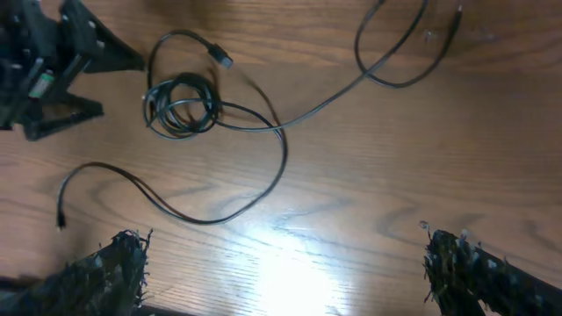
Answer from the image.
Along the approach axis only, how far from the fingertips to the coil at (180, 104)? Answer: 348mm.
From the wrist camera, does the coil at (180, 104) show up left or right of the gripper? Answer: Left.
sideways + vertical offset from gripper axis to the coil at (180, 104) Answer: Left 149mm, down 36mm.
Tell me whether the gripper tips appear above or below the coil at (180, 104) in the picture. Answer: Below.
